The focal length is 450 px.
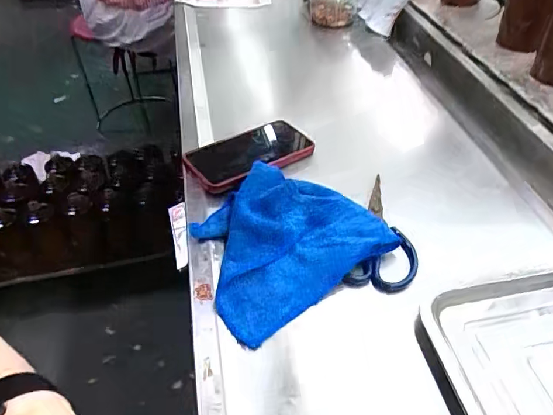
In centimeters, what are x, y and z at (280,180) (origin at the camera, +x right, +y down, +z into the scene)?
(0.5, -3.1, 52.2)

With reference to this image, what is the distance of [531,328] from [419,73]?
30.86 inches

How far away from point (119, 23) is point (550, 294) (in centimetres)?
125.1

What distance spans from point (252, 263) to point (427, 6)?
886mm

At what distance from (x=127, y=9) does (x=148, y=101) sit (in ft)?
2.344

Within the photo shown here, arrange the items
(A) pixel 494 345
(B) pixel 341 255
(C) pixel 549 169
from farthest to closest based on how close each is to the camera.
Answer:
1. (C) pixel 549 169
2. (B) pixel 341 255
3. (A) pixel 494 345

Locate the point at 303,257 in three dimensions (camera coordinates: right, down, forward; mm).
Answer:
(28, 52, 466)

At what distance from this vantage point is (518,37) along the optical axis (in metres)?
0.853

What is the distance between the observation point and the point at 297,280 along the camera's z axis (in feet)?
1.469

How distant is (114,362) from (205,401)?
0.908 m

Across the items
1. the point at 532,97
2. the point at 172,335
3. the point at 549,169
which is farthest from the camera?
the point at 172,335

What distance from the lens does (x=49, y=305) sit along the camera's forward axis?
1189mm

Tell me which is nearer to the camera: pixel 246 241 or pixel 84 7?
pixel 246 241

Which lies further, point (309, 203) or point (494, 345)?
point (309, 203)

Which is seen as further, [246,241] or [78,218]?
[78,218]

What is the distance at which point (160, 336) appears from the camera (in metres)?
1.187

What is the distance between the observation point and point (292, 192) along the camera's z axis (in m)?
0.521

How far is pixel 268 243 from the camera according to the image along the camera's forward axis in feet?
1.551

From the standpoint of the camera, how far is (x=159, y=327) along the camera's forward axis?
3.909 feet

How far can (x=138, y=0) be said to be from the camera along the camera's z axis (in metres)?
1.255

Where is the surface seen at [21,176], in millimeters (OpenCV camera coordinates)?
(-701, -84, 1234)

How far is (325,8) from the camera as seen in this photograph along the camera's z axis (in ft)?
3.302

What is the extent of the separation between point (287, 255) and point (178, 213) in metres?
0.421
